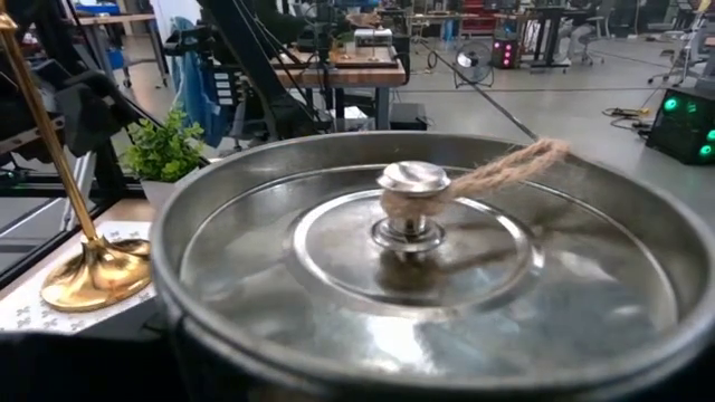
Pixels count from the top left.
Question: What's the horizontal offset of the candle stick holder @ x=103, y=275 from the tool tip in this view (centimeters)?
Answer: The left-right offset of the candle stick holder with respect to the end effector is 16.3cm left.

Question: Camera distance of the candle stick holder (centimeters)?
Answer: In this image, the depth of the candle stick holder is roughly 21.8cm.

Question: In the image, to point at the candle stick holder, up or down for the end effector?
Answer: Per the wrist feed, pointing the jaws at the candle stick holder needs a move down.

